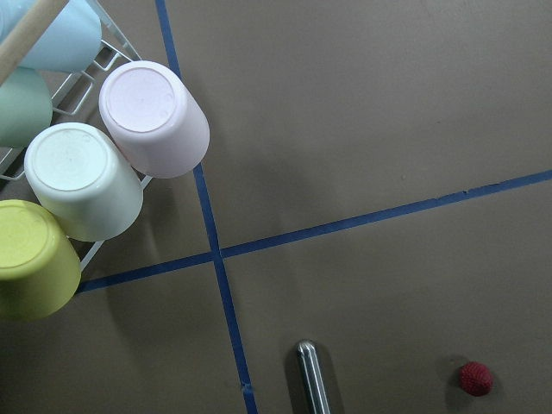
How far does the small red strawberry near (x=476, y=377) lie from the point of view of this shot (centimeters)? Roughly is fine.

approximately 38 cm

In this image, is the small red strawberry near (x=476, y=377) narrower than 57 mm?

yes

